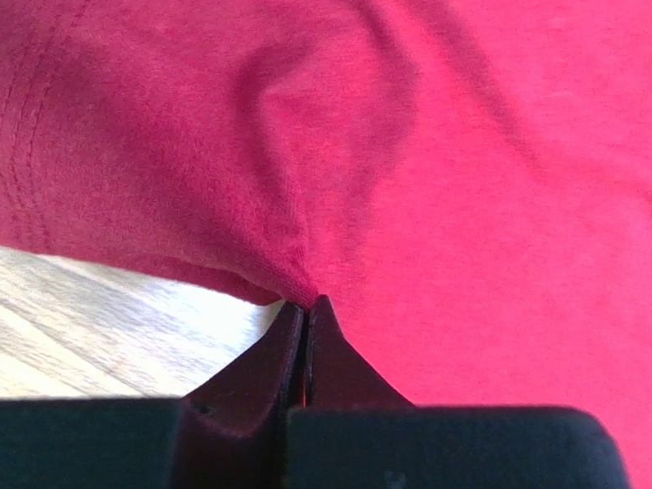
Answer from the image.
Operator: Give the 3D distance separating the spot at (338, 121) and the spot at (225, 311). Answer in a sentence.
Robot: The straight-line distance between the spot at (338, 121) and the spot at (225, 311) is 0.07 m.
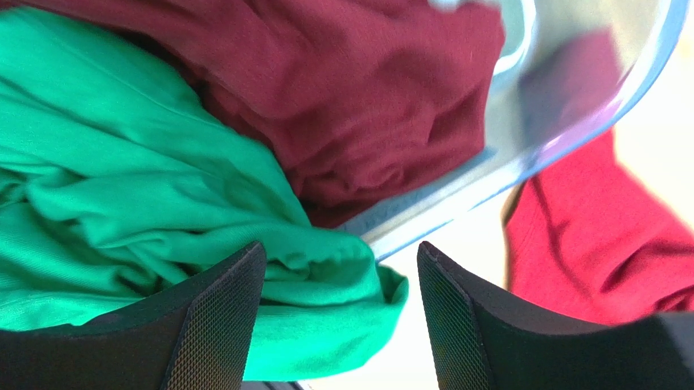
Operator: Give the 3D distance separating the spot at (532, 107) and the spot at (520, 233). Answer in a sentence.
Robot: The straight-line distance between the spot at (532, 107) and the spot at (520, 233) is 0.10 m.
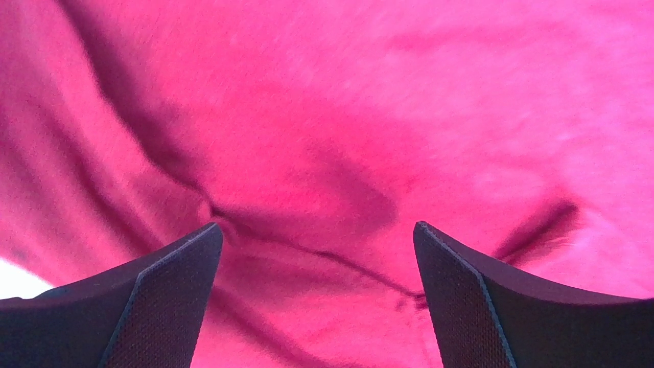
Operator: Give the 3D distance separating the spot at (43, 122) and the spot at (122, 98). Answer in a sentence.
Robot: The straight-line distance between the spot at (43, 122) and the spot at (122, 98) is 0.04 m.
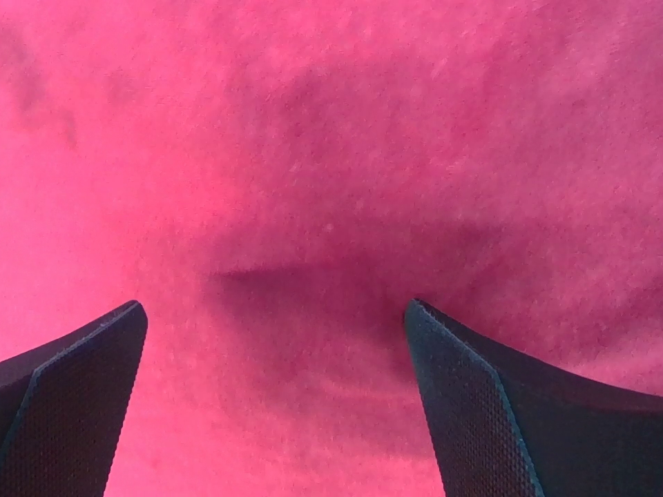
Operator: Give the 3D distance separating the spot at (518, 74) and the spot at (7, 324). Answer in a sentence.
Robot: The straight-line distance between the spot at (518, 74) and the spot at (7, 324) is 0.23 m.
